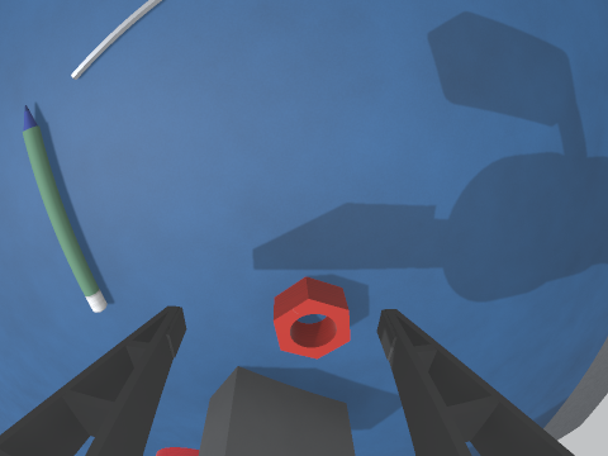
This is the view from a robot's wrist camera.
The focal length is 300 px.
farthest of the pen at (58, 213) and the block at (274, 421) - The block.
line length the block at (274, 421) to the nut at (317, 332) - 2 inches.
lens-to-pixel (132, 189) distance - 4 inches.
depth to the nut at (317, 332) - 6 inches.
